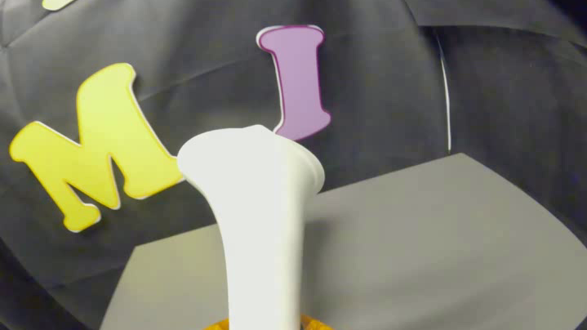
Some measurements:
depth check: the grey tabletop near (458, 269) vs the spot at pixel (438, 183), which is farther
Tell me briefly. Looks like the spot at pixel (438, 183).
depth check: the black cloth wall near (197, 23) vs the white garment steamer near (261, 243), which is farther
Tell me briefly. Looks like the black cloth wall.
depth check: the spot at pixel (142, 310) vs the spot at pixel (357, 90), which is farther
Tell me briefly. Looks like the spot at pixel (357, 90).
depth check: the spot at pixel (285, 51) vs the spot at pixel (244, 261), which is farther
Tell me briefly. Looks like the spot at pixel (285, 51).
